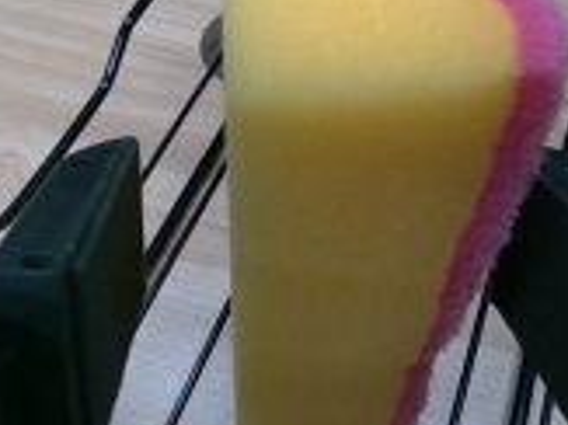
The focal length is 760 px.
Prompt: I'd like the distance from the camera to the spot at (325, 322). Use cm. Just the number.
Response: 8.5

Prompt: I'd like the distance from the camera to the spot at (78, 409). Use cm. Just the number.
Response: 7.5

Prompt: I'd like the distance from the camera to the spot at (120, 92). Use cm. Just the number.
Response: 25.9

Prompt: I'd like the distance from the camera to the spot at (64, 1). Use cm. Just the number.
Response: 28.7

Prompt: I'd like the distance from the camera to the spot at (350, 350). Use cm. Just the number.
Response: 9.0

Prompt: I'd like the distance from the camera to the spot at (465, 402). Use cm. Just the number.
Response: 19.6

